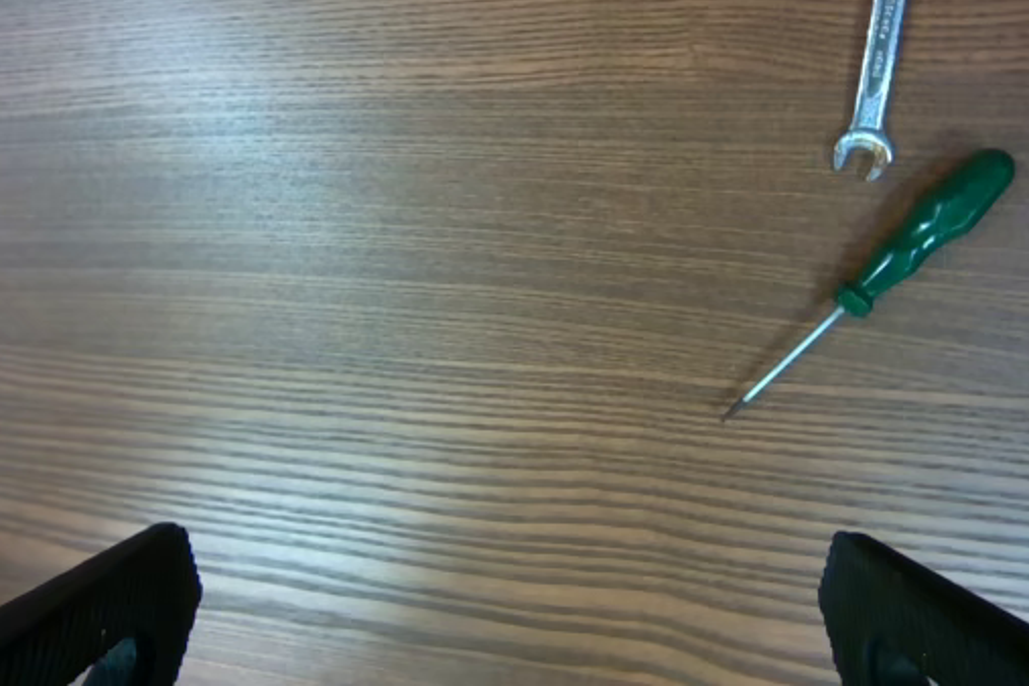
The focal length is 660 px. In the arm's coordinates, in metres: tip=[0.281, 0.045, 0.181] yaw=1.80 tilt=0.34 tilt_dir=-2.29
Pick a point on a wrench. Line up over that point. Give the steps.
Wrench: pixel (863, 136)
Spot straight below the gripper: (600, 331)
Offset right in the picture ≈ 0.097 m
Offset up in the picture ≈ 0.079 m
Picture right, in the arm's axes = (cos(yaw), sin(yaw)) = (cos(1.80), sin(1.80)) = (-0.227, 0.974)
Picture up, in the arm's axes = (-sin(yaw), cos(yaw)) = (-0.974, -0.227)
Move = offset right · picture right + offset up · picture up = 0.097 · (-0.227, 0.974) + 0.079 · (-0.974, -0.227) = (-0.099, 0.077) m
Target = tip + move = (0.281, 0.045) + (-0.099, 0.077) = (0.182, 0.122) m
Distance to move = √((-0.099)² + 0.077²) = 0.125 m
Already lined up (within 0.02 m)? 0.125 ≥ 0.02, so no
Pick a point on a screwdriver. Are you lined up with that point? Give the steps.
Screwdriver: pixel (967, 191)
Spot straight below the gripper: (600, 331)
Offset right in the picture ≈ 0.128 m
Offset up in the picture ≈ 0.059 m
Picture right, in the arm's axes = (cos(yaw), sin(yaw)) = (cos(1.80), sin(1.80)) = (-0.227, 0.974)
Picture up, in the arm's axes = (-sin(yaw), cos(yaw)) = (-0.974, -0.227)
Move = offset right · picture right + offset up · picture up = 0.128 · (-0.227, 0.974) + 0.059 · (-0.974, -0.227) = (-0.087, 0.111) m
Target = tip + move = (0.281, 0.045) + (-0.087, 0.111) = (0.194, 0.156) m
Distance to move = √((-0.087)² + 0.111²) = 0.141 m
Lined up (within 0.02 m)? 0.141 ≥ 0.02, so no
